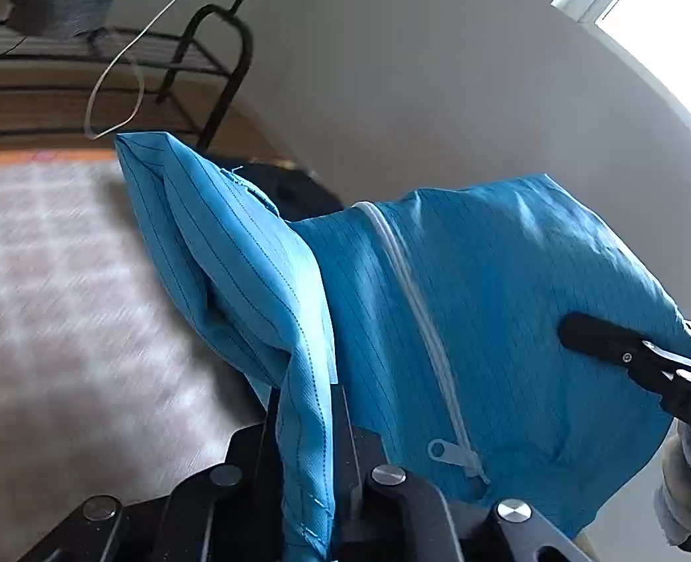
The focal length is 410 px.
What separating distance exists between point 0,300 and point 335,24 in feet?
3.912

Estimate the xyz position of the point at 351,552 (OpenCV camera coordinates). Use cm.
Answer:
(0.2, 5.1, 6.5)

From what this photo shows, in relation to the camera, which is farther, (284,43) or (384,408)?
(284,43)

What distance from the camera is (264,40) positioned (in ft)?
3.996

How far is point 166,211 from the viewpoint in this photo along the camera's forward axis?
11.1 cm

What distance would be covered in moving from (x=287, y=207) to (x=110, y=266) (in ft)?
0.584

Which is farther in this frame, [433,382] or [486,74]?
[486,74]

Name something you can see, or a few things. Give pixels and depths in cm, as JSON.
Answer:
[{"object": "large blue pin-striped garment", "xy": [501, 305], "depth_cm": 17.7}, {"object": "white zipper", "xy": [425, 312], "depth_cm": 17.6}]

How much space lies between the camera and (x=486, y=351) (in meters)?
0.174

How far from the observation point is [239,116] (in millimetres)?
1300

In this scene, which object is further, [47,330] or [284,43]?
[284,43]

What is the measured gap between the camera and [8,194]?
0.245m

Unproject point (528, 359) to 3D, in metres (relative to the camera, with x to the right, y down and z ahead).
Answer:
(0.084, 0.035, 0.170)

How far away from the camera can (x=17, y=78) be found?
0.708 metres

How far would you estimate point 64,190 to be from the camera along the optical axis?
0.941 feet

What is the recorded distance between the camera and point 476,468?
165mm

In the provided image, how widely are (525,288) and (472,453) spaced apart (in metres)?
0.079

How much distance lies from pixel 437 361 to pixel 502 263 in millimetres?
55
